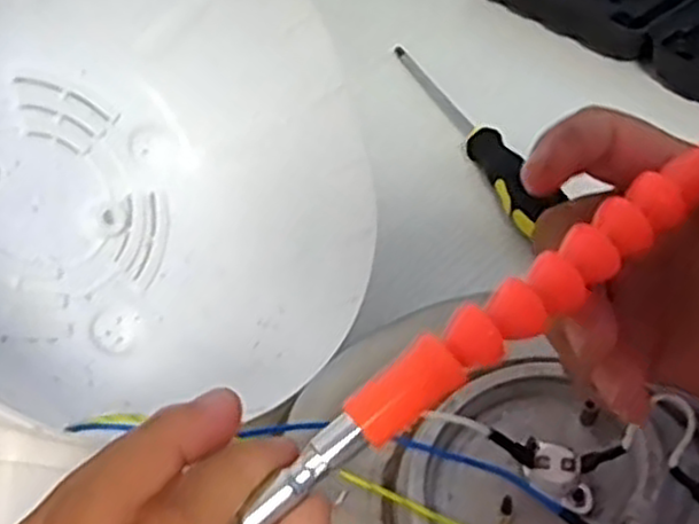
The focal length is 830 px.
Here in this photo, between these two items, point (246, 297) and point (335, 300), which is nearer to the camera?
point (335, 300)

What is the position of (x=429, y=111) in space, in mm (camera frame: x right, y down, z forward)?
(53, -98, 538)

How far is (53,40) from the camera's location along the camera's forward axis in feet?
1.402

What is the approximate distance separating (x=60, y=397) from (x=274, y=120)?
0.176 metres

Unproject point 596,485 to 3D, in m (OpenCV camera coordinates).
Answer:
(0.084, 0.075, 0.279)

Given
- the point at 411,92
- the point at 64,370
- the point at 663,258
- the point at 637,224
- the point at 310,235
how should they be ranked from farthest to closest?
the point at 411,92 → the point at 310,235 → the point at 64,370 → the point at 663,258 → the point at 637,224

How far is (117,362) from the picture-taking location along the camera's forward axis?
16.51 inches

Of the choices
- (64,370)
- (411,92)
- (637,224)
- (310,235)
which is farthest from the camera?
(411,92)

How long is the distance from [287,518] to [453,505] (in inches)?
4.08

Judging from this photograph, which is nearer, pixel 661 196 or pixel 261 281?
pixel 661 196

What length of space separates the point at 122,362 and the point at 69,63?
0.156 meters

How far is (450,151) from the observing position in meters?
0.506

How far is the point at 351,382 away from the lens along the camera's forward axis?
13.61 inches

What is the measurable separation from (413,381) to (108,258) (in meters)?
0.272

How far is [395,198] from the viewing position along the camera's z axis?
0.499m

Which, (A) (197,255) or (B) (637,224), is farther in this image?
(A) (197,255)

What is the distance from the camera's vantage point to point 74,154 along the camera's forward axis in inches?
16.87

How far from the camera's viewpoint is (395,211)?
497 mm

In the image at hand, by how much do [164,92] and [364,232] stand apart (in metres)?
0.136

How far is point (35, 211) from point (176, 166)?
85mm

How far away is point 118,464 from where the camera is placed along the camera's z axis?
18.7cm

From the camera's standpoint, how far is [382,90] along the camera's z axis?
0.561m

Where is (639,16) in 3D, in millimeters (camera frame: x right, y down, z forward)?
(195, -165, 543)
